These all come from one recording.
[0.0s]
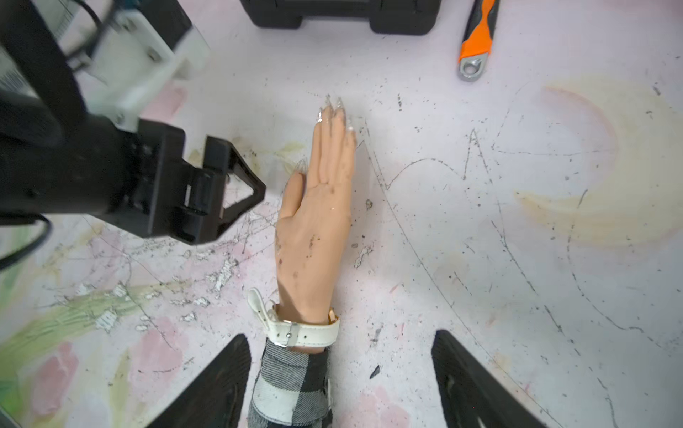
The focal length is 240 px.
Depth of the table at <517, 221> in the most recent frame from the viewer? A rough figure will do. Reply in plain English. 21 cm, roughly.
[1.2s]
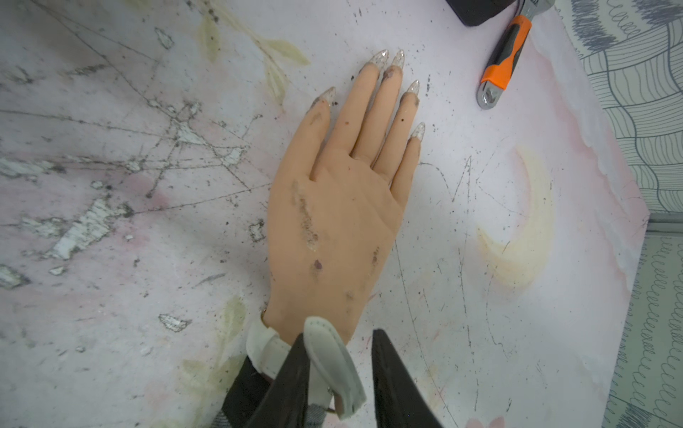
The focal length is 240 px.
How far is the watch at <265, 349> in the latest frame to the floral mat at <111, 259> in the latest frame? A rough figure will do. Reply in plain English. 9 cm or so.
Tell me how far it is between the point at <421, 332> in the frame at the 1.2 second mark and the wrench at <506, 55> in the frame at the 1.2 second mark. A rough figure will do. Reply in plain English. It's about 26 cm.
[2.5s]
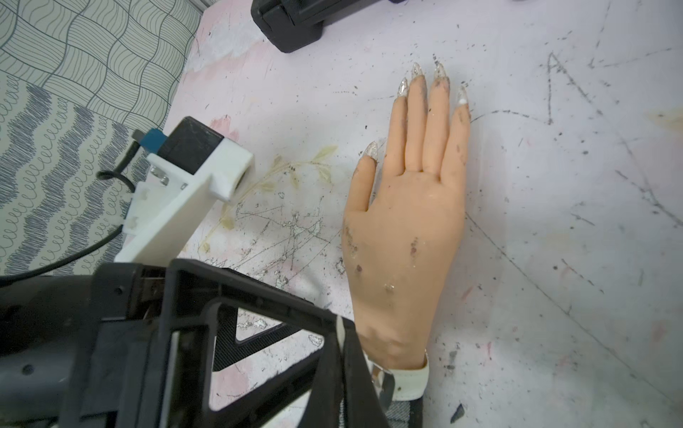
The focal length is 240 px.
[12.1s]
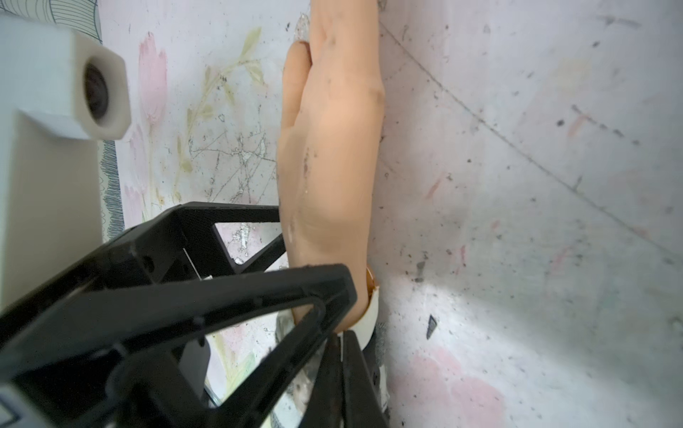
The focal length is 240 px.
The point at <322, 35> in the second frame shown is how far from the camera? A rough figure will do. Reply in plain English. The camera is 17 cm from the point at <322, 35> in the second frame shown.
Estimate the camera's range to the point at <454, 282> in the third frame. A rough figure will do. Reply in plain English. That's 16 cm.
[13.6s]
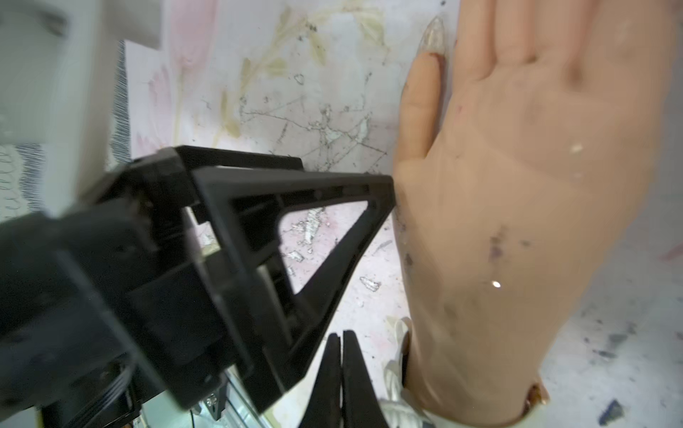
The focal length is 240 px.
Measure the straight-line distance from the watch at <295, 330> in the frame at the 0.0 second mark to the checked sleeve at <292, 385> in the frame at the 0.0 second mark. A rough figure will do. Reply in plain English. Approximately 3 cm.
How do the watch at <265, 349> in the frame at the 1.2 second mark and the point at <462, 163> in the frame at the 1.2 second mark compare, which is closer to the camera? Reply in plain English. The watch at <265, 349> in the frame at the 1.2 second mark, I think.
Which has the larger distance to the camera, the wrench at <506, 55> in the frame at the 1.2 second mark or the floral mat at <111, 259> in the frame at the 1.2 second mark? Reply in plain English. That would be the wrench.
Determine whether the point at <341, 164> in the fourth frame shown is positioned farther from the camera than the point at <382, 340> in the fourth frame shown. nope
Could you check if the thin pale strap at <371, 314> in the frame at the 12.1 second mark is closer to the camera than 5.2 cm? nope
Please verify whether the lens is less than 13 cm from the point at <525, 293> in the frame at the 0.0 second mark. nope
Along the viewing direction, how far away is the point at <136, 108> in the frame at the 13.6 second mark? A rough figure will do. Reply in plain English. The camera is 40 cm from the point at <136, 108> in the frame at the 13.6 second mark.
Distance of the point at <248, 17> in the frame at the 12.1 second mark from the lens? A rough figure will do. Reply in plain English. About 18 cm.
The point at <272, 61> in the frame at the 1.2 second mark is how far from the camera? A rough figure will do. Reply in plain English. The depth is 16 cm.
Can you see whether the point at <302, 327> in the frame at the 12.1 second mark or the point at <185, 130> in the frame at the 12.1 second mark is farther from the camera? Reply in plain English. The point at <185, 130> in the frame at the 12.1 second mark is more distant.
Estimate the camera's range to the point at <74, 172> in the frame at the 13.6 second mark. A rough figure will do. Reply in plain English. Roughly 7 cm from the viewpoint.
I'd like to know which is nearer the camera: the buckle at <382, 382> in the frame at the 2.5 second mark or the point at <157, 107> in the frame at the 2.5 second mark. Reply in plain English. The buckle at <382, 382> in the frame at the 2.5 second mark is the nearer one.
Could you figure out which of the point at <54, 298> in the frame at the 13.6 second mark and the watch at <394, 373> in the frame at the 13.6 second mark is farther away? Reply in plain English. That's the watch at <394, 373> in the frame at the 13.6 second mark.
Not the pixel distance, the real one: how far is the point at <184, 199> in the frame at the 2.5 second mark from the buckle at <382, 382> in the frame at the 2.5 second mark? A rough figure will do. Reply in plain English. Close to 14 cm.
